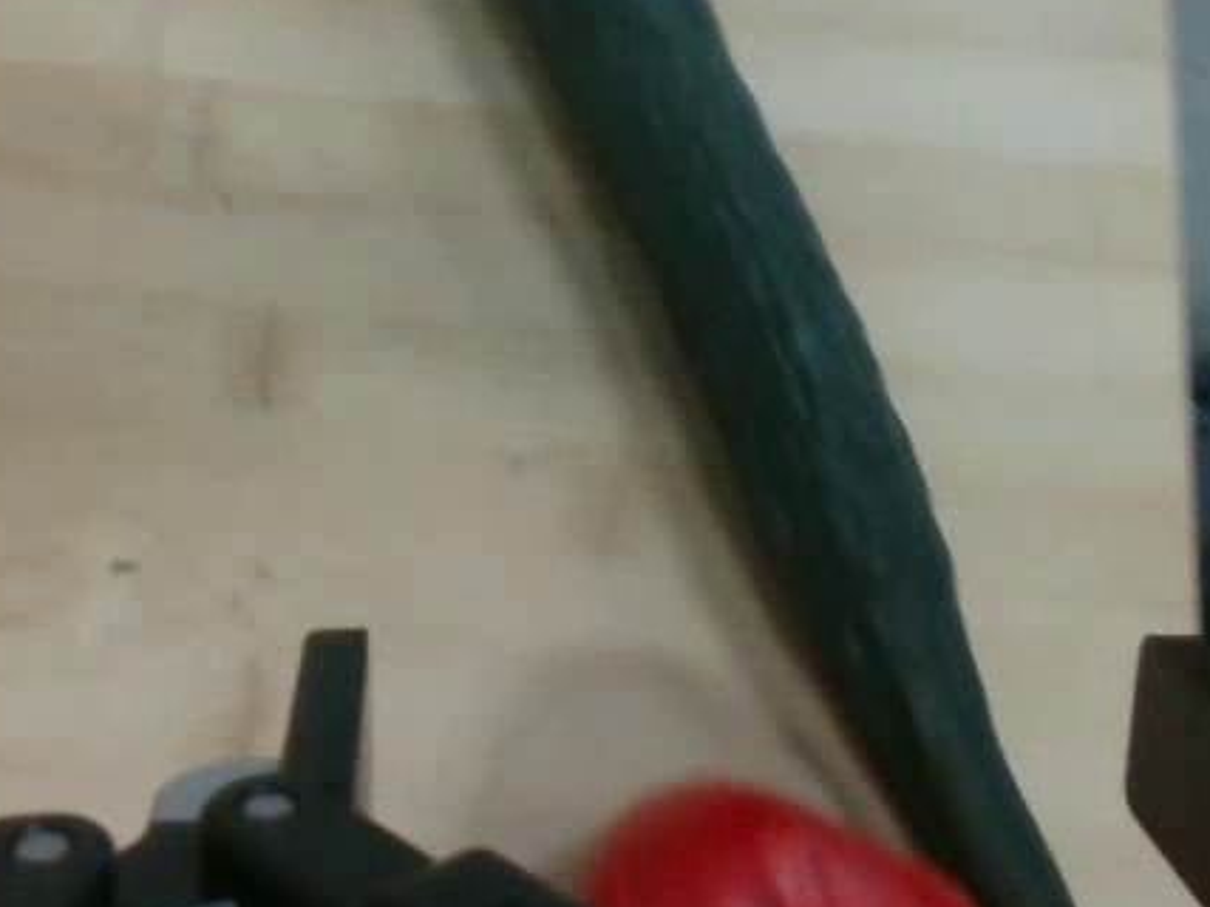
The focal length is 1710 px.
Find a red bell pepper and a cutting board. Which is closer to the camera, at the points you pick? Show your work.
Red bell pepper: at (777, 880), depth ≈ 27.3 cm
Cutting board: at (123, 347), depth ≈ 35.0 cm
Comparison: 27.3 < 35.0
Closer to the camera: red bell pepper
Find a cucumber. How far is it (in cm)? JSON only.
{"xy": [743, 262], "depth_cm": 33.7}
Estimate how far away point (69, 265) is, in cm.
35.4
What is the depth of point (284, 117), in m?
0.366
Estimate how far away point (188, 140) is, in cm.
36.3
